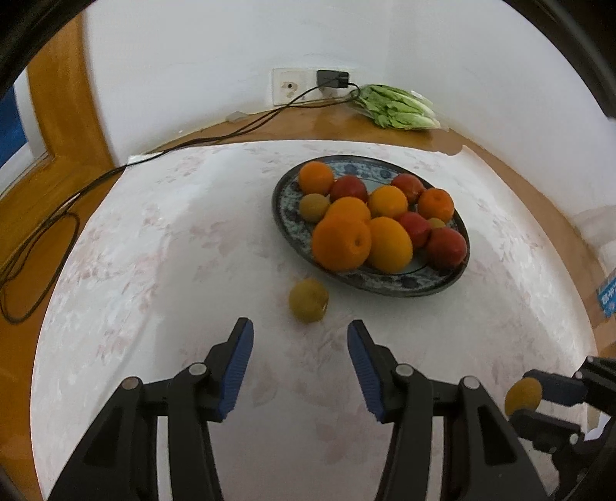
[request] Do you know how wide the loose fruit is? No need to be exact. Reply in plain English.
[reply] Approximately 2 cm.
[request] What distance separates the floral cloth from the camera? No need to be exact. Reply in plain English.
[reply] I'd estimate 16 cm.
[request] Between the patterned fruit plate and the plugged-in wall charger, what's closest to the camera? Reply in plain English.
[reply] The patterned fruit plate is nearer.
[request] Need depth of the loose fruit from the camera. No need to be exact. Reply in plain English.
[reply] Around 13 cm.
